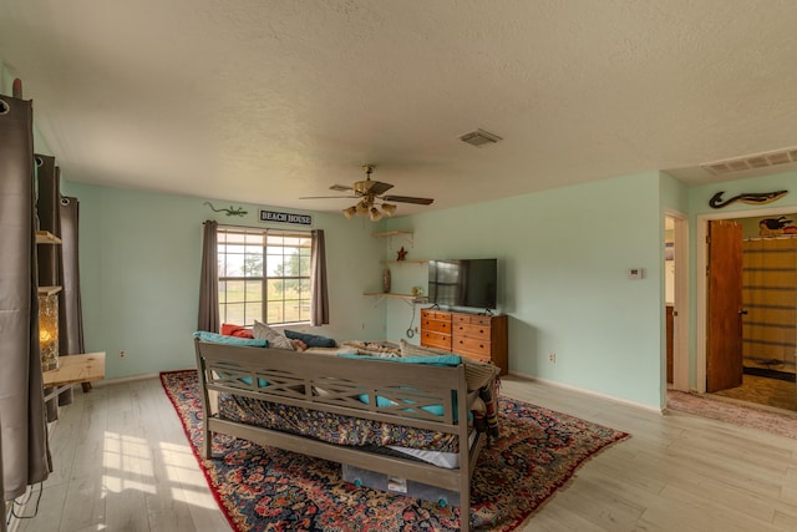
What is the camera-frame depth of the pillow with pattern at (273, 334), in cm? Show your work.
Edge pixels: (252, 327), (295, 349)
Real size across the view ~ 37.4 cm
Size in pixels = sqrt((295 - 252)**2 + (349 - 327)**2) = 48 px
Focal length ~ 360 px
Distance = focal length * real size / size in pixels = 360 * 37.4 / 48 = 280.5 cm
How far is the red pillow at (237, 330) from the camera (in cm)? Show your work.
Edge pixels: (220, 328), (253, 333)
Real size across the view ~ 30.5 cm
Size in pixels = sqrt((253 - 220)**2 + (333 - 328)**2) = 33 px
Distance = focal length * real size / size in pixels = 360 * 30.5 / 33 = 332.7 cm
